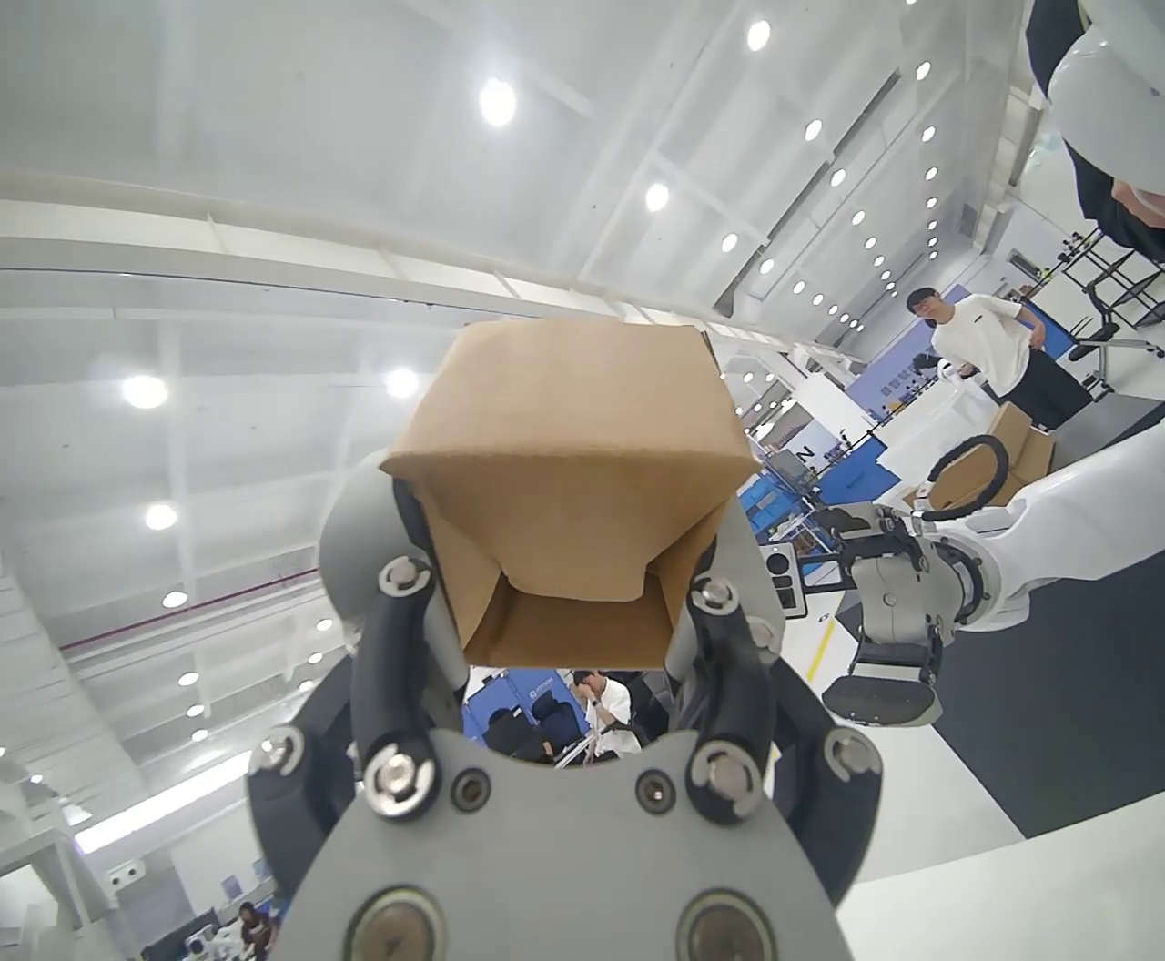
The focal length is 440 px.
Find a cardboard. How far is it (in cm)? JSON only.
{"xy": [572, 461], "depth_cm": 9.0}
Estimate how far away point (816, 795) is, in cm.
6.6
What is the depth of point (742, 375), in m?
7.443
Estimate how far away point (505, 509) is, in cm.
10.4
